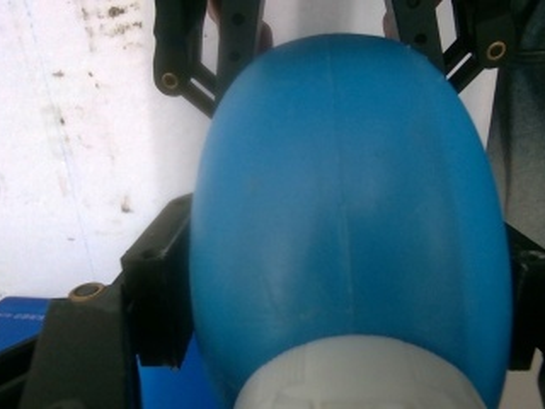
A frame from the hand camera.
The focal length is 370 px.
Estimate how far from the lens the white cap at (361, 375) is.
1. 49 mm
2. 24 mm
1
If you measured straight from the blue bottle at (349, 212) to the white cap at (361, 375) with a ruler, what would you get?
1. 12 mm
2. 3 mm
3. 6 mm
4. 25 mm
4
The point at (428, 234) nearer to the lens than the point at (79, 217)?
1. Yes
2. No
1
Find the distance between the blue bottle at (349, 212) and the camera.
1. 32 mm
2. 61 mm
2
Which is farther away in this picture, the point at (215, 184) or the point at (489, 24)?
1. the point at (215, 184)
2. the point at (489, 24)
2
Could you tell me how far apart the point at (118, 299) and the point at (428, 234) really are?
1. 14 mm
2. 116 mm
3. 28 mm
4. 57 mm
4
